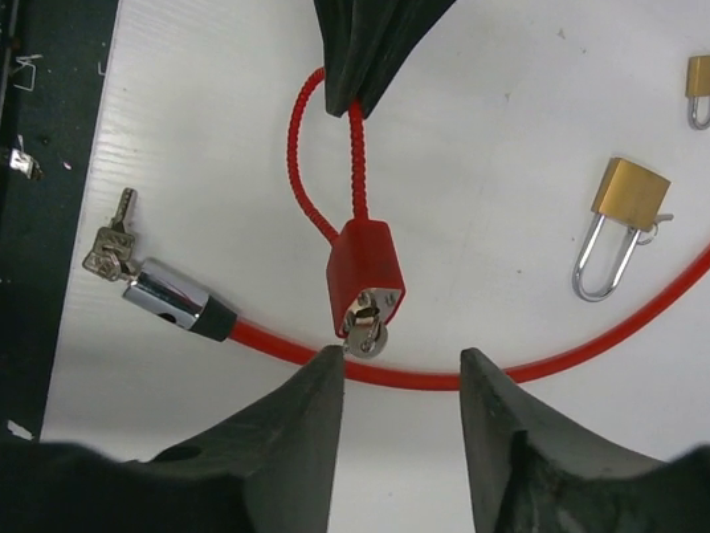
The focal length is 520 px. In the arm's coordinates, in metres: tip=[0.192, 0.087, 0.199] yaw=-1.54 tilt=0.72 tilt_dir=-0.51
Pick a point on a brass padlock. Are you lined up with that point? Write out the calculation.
Brass padlock: pixel (624, 211)
Spot straight below the gripper: (365, 329)
Gap right in the picture ≈ 0.273 m
Gap up in the picture ≈ 0.010 m
Picture right, in the arm's axes = (cos(yaw), sin(yaw)) = (cos(-1.54), sin(-1.54)) = (0.031, -1.000)
Picture up, in the arm's axes = (-sin(yaw), cos(yaw)) = (1.000, 0.031)
Move = gap right · picture right + gap up · picture up = 0.273 · (0.031, -1.000) + 0.010 · (1.000, 0.031) = (0.018, -0.273) m
New position = tip + move = (0.192, 0.087) + (0.018, -0.273) = (0.210, -0.186) m
Length of the move = √(0.018² + (-0.273)²) = 0.274 m
Lined up (within 0.02 m)? 0.274 ≥ 0.02, so no
